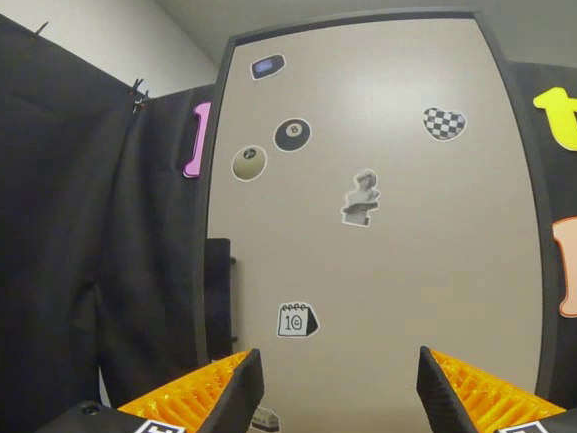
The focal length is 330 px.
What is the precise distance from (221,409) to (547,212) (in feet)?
1.01

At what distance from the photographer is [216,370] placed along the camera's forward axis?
0.423ft

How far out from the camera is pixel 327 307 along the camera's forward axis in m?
0.29

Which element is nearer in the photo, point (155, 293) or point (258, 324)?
point (258, 324)

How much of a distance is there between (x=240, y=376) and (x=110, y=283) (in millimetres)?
1070

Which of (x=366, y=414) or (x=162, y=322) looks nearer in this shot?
(x=366, y=414)

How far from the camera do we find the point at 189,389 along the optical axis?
109 millimetres

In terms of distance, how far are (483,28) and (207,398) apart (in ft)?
1.61

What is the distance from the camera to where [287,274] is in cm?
31.5

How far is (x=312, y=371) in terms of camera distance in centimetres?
28.6

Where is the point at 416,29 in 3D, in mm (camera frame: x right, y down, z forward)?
(151, -277, 325)

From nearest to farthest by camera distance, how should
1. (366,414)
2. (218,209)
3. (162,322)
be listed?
(366,414) → (218,209) → (162,322)

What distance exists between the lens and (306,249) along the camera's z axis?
0.31m

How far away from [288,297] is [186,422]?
22.7cm

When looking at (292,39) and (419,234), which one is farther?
(292,39)

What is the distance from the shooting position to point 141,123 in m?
1.14

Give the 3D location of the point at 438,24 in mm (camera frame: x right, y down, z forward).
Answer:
(181, -289, 316)

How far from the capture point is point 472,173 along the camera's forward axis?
10.55 inches

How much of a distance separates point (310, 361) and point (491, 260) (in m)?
0.21

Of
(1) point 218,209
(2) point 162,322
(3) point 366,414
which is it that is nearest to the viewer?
(3) point 366,414

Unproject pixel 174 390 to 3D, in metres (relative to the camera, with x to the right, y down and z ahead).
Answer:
(-0.049, 0.077, 0.106)

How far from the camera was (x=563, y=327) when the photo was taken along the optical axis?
1.932 feet

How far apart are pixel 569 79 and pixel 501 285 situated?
100.2cm
